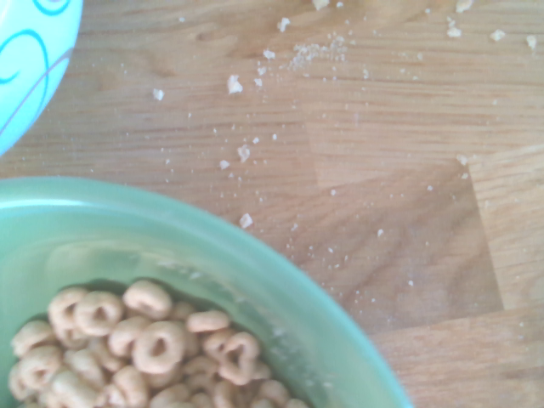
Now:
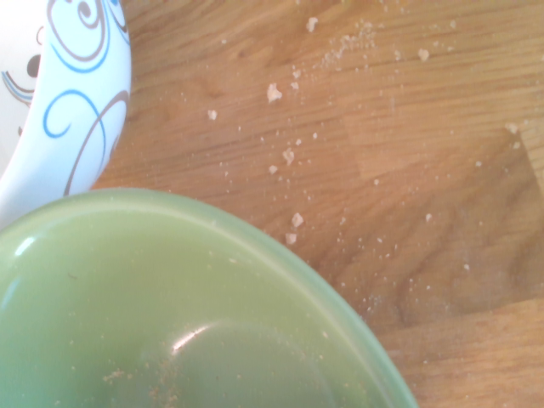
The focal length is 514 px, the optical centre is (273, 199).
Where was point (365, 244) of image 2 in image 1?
[316, 252]
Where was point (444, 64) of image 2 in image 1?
[407, 90]
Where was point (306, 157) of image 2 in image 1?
[262, 157]
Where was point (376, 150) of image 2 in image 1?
[336, 161]
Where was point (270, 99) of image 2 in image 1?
[230, 91]
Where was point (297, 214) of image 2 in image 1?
[246, 215]
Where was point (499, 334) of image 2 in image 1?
[434, 348]
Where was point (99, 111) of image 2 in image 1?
[49, 65]
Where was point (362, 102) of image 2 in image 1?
[327, 112]
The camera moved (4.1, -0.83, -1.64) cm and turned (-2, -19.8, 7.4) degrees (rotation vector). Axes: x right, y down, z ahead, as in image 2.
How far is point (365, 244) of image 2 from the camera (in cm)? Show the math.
Same point in image 1: (316, 252)
Lens distortion: small
With the camera's turn undone = (316, 252) rotated by (2, 19.8, -7.4) degrees = (513, 219)
Disparity in x = 513 − 365 = 148 px
Pixels from centre = 513 − 273 = 240 px
Depth = (focal length × move right − pixels from centre × move ahead) / disparity = (514 × 4.1 − 240 × (-1.64)) / 148 = (2107.4 − (-393.6)) / 148 = 2501 / 148 = 16.9 cm
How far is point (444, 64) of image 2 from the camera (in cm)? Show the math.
Same point in image 1: (407, 90)
Lens distortion: small
With the camera's turn undone = (407, 90) rotated by (2, 19.8, -7.4) degrees = (606, 19)
Disparity in x = 606 − 444 = 162 px
Pixels from centre = 606 − 273 = 333 px
Depth = (focal length × move right − pixels from centre × move ahead) / disparity = (514 × 4.1 − 333 × (-1.64)) / 162 = (2107.4 − (-546.12)) / 162 = 2653.52 / 162 = 16.4 cm
